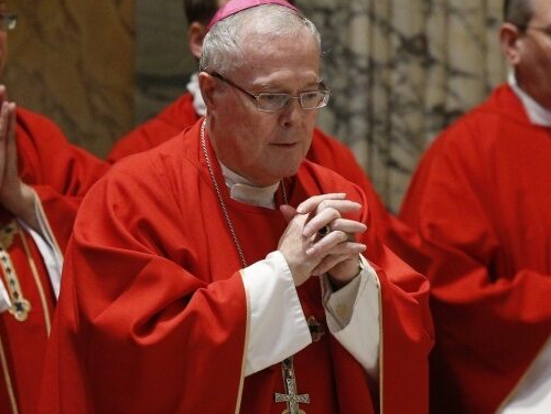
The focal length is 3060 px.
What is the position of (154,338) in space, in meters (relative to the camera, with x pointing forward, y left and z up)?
(7.53, 0.30, -0.32)

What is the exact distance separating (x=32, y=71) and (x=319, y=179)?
15.1 feet

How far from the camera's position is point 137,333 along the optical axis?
298 inches

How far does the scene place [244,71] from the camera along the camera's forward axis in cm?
791

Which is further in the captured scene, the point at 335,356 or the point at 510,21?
the point at 510,21

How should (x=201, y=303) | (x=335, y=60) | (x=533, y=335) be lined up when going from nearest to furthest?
(x=201, y=303) → (x=533, y=335) → (x=335, y=60)

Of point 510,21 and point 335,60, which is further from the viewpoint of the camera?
point 335,60

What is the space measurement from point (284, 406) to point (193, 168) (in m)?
0.75

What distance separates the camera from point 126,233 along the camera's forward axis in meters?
7.83

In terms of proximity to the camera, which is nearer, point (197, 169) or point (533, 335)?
point (197, 169)

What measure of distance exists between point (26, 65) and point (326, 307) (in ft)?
17.6

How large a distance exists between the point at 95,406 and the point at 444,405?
3.44m

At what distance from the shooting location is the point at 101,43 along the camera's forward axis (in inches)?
530

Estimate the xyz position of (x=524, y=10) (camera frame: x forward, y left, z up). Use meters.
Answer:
(11.65, -0.94, 0.75)

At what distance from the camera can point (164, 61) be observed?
535 inches

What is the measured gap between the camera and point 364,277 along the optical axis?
25.9 ft

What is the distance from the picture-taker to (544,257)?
11099 mm

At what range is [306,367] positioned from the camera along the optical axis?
8.06 meters

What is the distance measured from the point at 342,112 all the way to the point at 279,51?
6.08 metres

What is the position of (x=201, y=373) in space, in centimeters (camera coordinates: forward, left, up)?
(753, 18, -41)

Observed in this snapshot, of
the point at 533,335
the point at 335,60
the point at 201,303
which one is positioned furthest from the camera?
the point at 335,60

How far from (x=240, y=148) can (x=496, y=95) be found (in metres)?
4.01

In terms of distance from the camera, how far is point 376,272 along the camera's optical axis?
26.3ft
